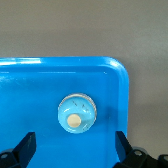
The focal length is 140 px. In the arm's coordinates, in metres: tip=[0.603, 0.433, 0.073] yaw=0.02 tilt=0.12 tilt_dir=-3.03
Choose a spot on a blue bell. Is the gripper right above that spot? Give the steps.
Blue bell: pixel (77, 113)
Spot straight below the gripper: (79, 124)
Error right in the picture ≈ -0.003 m
Error up in the picture ≈ 0.015 m
Picture right, in the arm's axes = (cos(yaw), sin(yaw)) = (cos(0.02), sin(0.02)) = (1.000, 0.020)
Picture up, in the arm's axes = (-sin(yaw), cos(yaw)) = (-0.020, 1.000)
Move = error right · picture right + error up · picture up = -0.003 · (1.000, 0.020) + 0.015 · (-0.020, 1.000) = (-0.003, 0.015) m
New position = tip + move = (0.603, 0.433) + (-0.003, 0.015) = (0.600, 0.448) m
Distance to move = √((-0.003)² + 0.015²) = 0.015 m
Lined up (within 0.02 m)? 0.015 < 0.02, so yes
